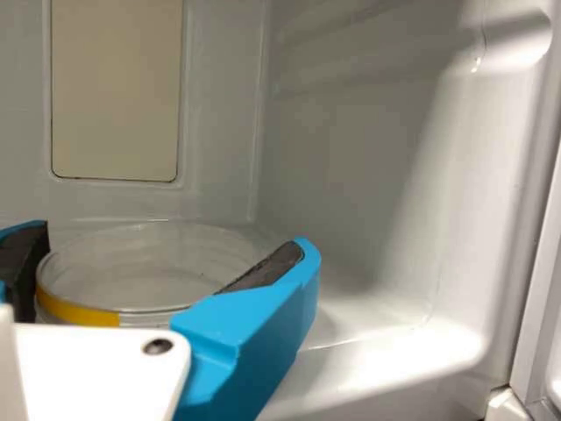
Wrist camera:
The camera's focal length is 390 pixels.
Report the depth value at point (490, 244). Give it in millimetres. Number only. 163
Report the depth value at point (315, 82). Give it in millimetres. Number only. 282
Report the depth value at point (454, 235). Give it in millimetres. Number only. 179
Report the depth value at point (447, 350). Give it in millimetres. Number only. 168
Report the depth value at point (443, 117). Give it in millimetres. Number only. 184
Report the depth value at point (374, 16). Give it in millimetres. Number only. 225
